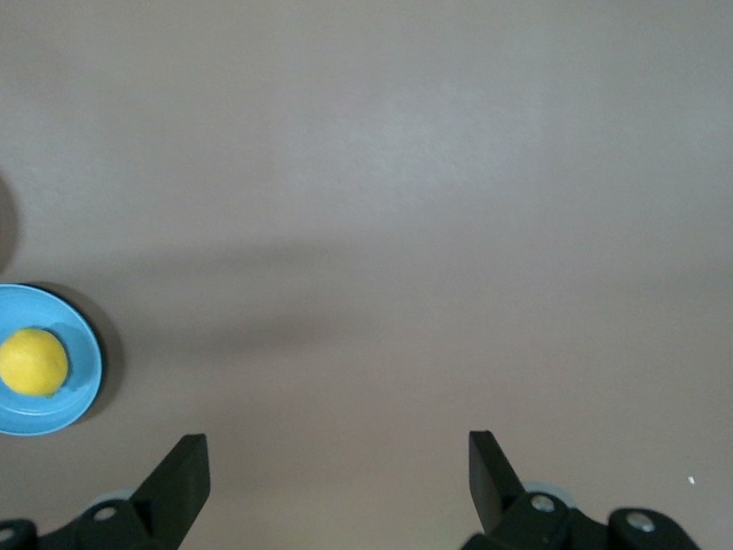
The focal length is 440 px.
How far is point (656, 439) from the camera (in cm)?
63.4
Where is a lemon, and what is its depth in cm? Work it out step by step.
Pixel: (34, 361)
Edge pixels: (34, 329), (34, 395)
Size in the image = 395 − 329 = 66 px
Real size ≈ 7.9 cm
Distance = focal length × real size / size in the image = 440 × 7.9 / 66 = 52.7 cm
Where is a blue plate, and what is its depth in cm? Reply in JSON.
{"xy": [26, 306], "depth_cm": 54.5}
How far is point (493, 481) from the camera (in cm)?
11.9
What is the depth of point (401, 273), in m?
0.570
